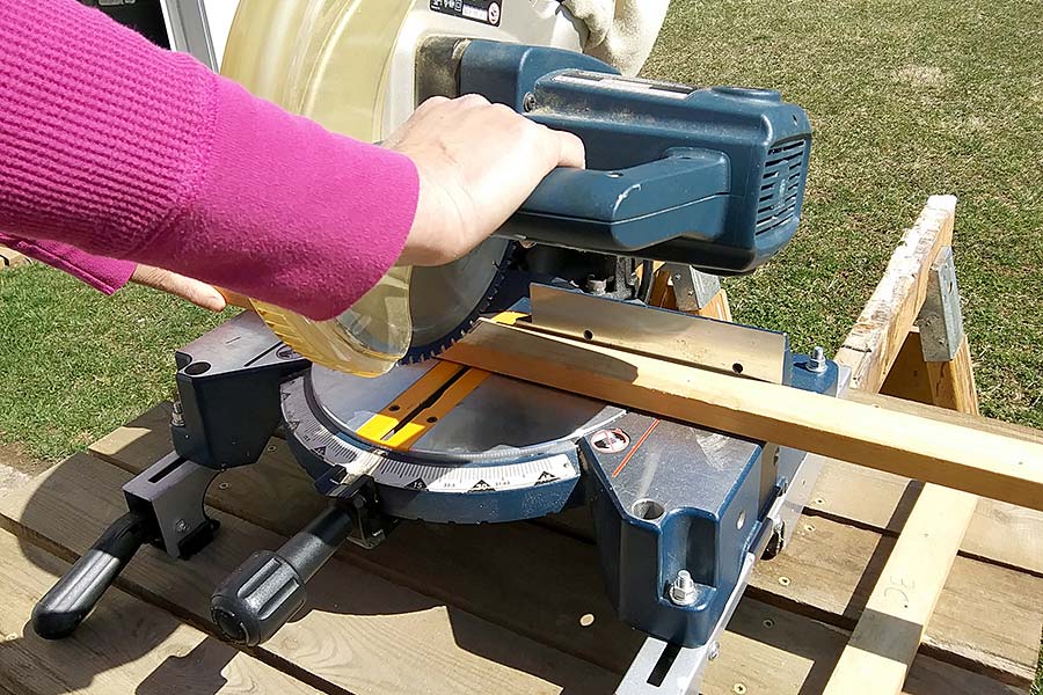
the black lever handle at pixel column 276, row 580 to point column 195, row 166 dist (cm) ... 31.0
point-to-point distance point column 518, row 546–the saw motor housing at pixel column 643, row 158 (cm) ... 33.1
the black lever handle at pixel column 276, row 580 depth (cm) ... 91.4
